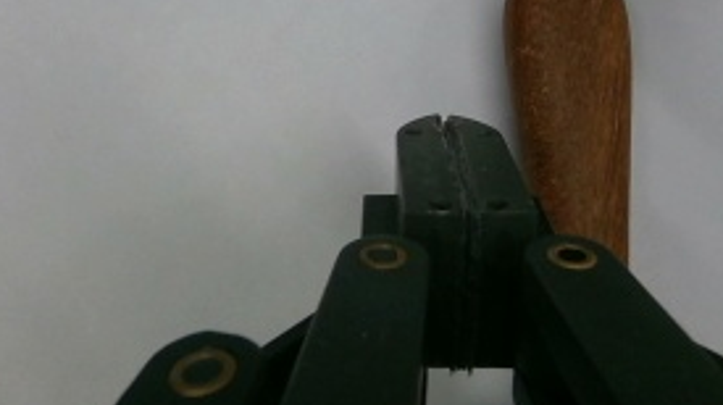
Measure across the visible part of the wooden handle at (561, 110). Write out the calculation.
Real span: about 2.6 cm
Edge pixels: (516, 110), (629, 110)
Span in pixels = 629 - 516 = 113 px
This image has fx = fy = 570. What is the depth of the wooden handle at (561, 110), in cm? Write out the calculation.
Depth = focal length * real span / span in pixels = 570 * 2.6 / 113 = 13.1 cm
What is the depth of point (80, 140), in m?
0.132
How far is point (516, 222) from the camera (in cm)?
7.6
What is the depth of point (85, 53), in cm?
13.8
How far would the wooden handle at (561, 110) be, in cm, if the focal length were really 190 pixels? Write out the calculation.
Depth = focal length * real span / span in pixels = 190 * 2.6 / 113 = 4.4 cm
